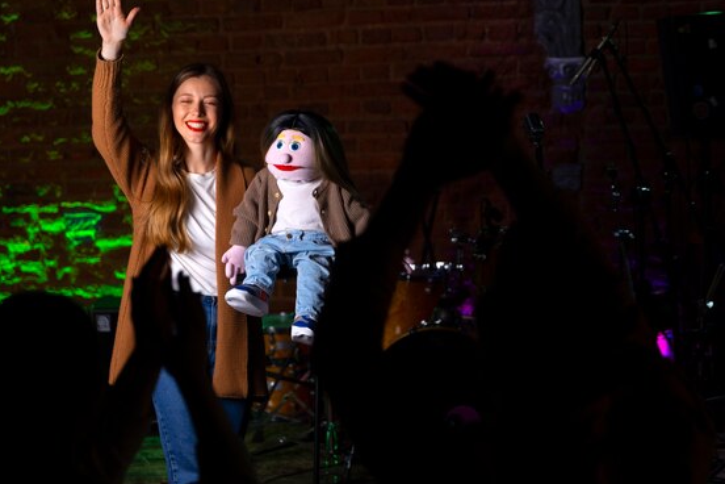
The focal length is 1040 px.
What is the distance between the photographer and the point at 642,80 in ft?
19.8

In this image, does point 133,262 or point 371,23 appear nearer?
point 133,262

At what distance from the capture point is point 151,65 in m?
6.40

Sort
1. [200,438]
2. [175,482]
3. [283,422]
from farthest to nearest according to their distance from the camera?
[283,422] > [175,482] > [200,438]

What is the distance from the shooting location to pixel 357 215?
3.40 meters

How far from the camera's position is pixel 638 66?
19.8 feet

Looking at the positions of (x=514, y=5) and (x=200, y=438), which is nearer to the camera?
(x=200, y=438)

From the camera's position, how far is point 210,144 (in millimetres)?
3371

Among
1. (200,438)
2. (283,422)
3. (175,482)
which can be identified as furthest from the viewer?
(283,422)

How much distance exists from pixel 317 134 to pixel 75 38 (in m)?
3.49

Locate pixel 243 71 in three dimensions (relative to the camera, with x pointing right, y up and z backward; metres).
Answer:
(-0.73, 1.04, -6.35)

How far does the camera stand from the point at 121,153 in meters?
3.29

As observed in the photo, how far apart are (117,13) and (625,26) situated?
142 inches

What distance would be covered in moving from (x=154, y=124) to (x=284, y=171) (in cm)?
315

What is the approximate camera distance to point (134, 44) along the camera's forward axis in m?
6.39

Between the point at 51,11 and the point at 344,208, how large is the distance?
3807mm

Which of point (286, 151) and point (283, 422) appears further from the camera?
point (283, 422)

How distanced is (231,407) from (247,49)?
356 cm

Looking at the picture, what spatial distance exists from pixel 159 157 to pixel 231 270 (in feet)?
1.48

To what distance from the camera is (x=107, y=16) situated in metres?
3.21

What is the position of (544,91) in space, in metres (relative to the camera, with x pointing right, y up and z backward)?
(1.06, 0.88, -6.09)

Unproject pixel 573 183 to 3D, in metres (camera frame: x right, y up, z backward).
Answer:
(1.23, 0.34, -6.09)

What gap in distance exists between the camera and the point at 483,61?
20.1 ft
